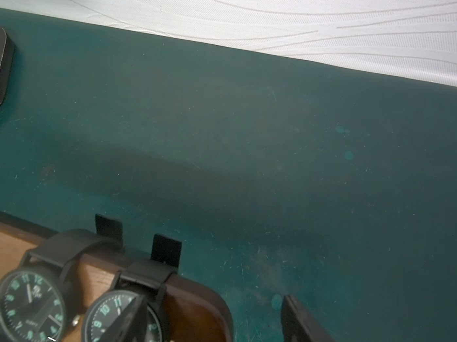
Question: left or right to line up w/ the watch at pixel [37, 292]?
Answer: Left

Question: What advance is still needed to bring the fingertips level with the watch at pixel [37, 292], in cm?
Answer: 0.9 cm

